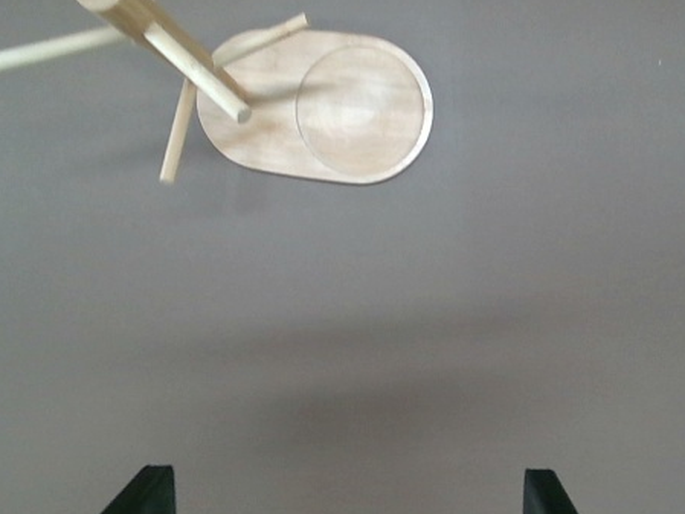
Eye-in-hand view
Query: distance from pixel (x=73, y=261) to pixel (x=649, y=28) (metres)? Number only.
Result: 0.593
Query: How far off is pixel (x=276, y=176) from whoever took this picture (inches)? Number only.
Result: 22.3
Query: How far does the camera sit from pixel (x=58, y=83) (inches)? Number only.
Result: 22.3
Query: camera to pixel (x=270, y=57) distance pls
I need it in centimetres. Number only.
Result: 54.6
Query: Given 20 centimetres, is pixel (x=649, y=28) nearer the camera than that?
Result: No
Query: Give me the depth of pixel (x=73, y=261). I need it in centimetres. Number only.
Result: 58.2
